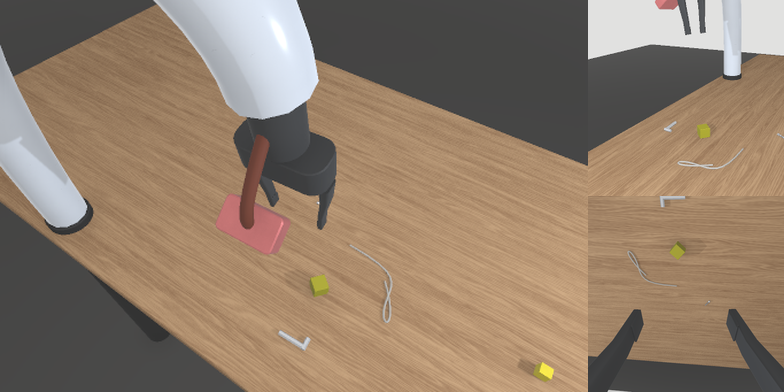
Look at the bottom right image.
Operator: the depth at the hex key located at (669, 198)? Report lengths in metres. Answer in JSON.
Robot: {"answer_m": 0.271}
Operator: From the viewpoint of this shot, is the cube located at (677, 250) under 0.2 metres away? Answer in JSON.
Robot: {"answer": false}
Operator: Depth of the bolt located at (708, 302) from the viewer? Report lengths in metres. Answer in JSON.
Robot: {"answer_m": 0.447}
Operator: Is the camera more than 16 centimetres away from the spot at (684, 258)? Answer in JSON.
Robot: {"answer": true}
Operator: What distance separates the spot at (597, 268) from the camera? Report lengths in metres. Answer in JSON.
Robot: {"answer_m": 0.398}
